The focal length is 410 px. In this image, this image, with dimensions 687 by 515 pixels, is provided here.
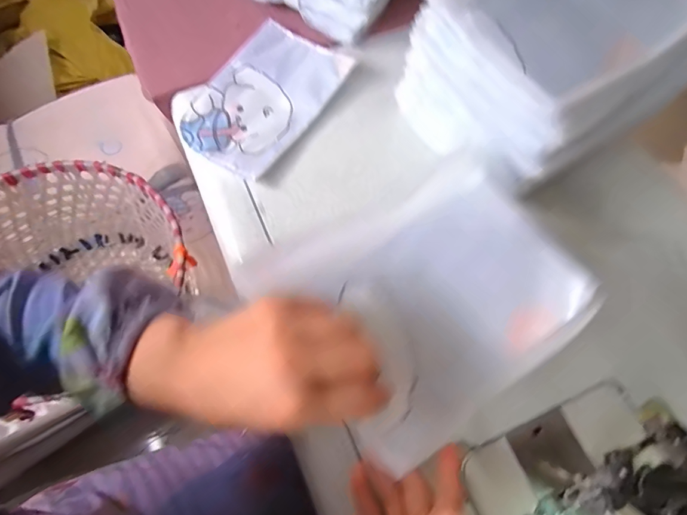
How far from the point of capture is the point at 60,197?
0.778 metres

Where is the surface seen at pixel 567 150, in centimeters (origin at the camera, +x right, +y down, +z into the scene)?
(19.7, -9.4, 36.0)

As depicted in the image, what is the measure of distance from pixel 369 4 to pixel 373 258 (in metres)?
0.349

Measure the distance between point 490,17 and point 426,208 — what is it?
0.183m

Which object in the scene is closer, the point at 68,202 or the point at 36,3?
the point at 68,202

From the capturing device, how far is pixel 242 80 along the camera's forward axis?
1.662 feet

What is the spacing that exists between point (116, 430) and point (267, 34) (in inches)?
34.85

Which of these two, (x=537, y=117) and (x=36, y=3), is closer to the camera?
(x=537, y=117)

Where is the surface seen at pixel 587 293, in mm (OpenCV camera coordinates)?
(181, 27, 304)

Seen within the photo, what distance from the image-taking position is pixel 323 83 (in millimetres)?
505

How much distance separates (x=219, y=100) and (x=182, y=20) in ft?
0.787

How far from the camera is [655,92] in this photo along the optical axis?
395 mm

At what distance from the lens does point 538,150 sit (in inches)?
13.89

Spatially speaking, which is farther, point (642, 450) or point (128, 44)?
point (128, 44)

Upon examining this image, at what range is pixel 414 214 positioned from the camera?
34.0cm

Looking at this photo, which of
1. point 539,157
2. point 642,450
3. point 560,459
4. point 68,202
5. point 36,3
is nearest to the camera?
point 642,450

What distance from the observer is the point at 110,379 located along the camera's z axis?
259mm

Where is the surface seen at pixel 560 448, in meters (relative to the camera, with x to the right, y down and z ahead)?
(0.221, 0.195, 0.416)

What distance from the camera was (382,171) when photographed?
48.0 centimetres

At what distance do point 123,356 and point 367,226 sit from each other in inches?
7.80

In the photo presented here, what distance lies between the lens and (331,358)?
0.777 ft

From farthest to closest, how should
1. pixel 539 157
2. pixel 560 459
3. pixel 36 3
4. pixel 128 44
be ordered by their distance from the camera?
pixel 36 3
pixel 128 44
pixel 560 459
pixel 539 157

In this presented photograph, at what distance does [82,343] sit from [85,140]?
0.873 metres
